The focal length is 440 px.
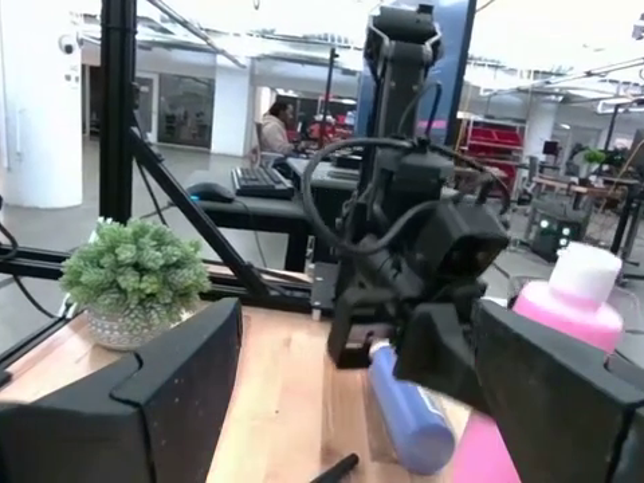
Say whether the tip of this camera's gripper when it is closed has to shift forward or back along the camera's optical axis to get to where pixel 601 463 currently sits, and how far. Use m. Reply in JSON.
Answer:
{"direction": "back", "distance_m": 0.045}

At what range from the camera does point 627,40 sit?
178.22 inches

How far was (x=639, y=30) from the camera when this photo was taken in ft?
14.74

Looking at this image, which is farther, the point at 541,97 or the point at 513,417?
the point at 541,97

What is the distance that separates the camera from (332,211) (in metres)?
1.05

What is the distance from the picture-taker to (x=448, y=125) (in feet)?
2.96

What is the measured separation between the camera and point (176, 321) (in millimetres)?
471

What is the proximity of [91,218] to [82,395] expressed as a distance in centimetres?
391.2

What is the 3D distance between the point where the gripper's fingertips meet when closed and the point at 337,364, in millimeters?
188

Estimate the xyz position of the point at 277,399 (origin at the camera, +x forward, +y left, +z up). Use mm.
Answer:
(440, 46, -160)

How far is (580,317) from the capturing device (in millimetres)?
221

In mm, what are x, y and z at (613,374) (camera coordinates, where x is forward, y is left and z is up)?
(68, -45, -21)

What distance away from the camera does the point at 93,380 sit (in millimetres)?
64

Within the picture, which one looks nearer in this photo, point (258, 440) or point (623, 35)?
point (258, 440)

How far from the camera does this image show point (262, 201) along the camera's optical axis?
1076 mm

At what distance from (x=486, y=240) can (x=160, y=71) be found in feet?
16.34

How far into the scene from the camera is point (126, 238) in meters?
0.46

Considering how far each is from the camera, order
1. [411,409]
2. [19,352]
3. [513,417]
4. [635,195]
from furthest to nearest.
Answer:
[635,195] → [19,352] → [411,409] → [513,417]

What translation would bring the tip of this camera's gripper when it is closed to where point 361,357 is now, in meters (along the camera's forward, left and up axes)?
(0.185, -0.018, -0.060)

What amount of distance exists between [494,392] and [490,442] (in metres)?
0.19

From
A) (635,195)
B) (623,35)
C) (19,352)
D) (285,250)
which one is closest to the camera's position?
(19,352)

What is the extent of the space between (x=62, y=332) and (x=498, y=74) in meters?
5.17

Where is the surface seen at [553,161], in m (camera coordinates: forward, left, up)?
(4.890, -2.585, 0.892)

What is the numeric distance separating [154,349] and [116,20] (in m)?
0.61

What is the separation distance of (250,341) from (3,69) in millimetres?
3906

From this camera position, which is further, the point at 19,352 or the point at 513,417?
the point at 19,352

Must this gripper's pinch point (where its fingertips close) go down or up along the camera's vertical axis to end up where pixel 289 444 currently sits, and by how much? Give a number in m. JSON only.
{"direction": "down", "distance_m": 0.159}
